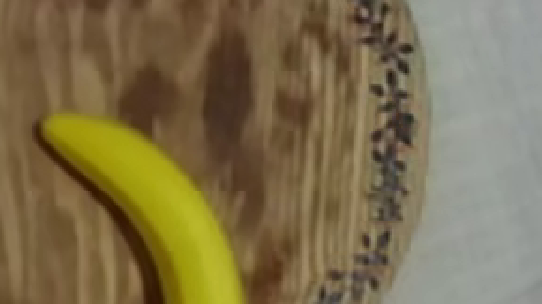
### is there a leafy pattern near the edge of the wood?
yes, a dark leafy pattern runs along the right edge of the wood.

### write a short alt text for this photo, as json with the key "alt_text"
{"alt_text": "a yellow banana on a wooden board with a dark leafy pattern along its edge, on a pale cloth-like surface"}

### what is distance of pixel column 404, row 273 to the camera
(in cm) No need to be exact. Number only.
39

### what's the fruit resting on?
a wooden board

